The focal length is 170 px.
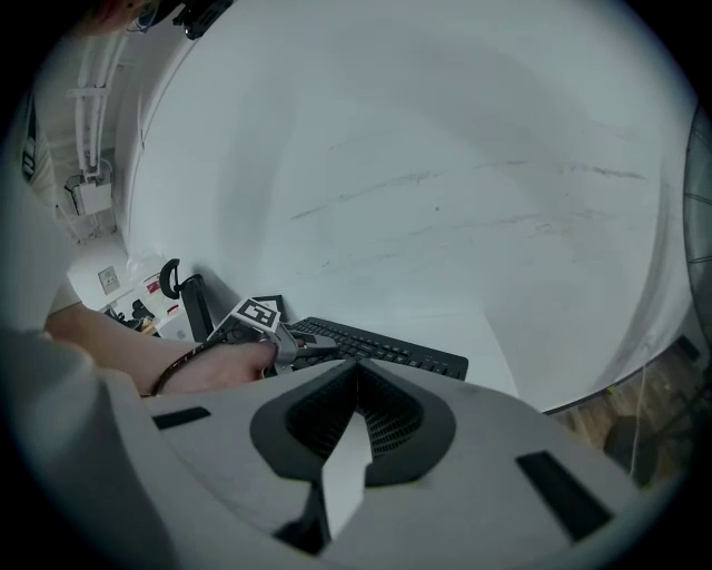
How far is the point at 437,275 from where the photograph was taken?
34.5 centimetres

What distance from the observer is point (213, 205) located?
43.7 cm

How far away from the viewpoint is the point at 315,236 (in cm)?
38.7

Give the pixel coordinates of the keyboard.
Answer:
(383,347)

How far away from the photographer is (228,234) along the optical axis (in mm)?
468

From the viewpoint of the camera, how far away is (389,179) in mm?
290

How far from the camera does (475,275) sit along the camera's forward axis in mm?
319

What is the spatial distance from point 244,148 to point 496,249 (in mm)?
657

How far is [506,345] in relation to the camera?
360 millimetres

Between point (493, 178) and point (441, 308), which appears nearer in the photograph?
point (493, 178)

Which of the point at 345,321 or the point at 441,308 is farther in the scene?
the point at 345,321

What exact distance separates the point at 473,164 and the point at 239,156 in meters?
0.559

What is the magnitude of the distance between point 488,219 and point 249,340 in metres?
0.462

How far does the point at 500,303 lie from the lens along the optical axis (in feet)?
1.067

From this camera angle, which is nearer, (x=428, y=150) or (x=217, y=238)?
(x=428, y=150)

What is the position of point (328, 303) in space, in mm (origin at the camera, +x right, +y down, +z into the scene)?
(-82, 64, 465)

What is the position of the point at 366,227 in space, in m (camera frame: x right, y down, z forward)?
(0.019, -0.112, 0.345)

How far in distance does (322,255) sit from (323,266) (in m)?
0.030
